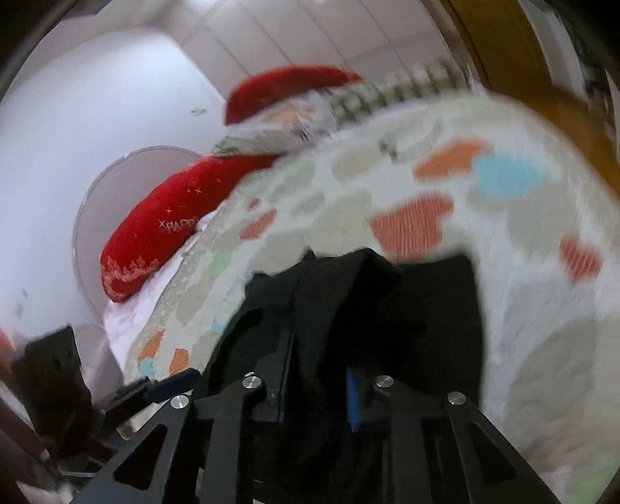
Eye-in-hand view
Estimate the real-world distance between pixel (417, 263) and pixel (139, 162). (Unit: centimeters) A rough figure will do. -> 194
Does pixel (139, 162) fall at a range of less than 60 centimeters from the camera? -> Nope
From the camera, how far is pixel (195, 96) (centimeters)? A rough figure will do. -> 165
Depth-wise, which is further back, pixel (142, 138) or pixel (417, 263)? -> pixel (142, 138)
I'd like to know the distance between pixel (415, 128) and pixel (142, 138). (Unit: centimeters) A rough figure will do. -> 201
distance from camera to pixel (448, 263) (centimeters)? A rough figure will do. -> 16
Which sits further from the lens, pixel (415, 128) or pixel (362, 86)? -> pixel (362, 86)
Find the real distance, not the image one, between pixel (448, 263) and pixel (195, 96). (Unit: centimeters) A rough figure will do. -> 261
